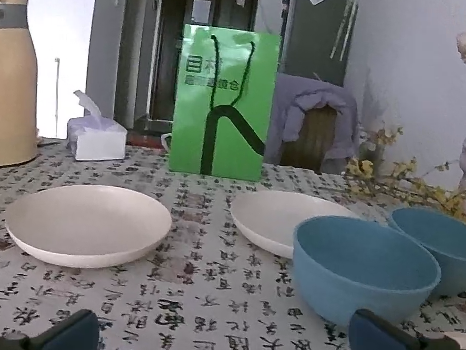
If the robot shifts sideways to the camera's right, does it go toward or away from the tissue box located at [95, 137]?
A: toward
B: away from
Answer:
B
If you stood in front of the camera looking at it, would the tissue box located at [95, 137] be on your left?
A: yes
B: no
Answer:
B
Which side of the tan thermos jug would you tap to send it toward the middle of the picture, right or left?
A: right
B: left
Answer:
B
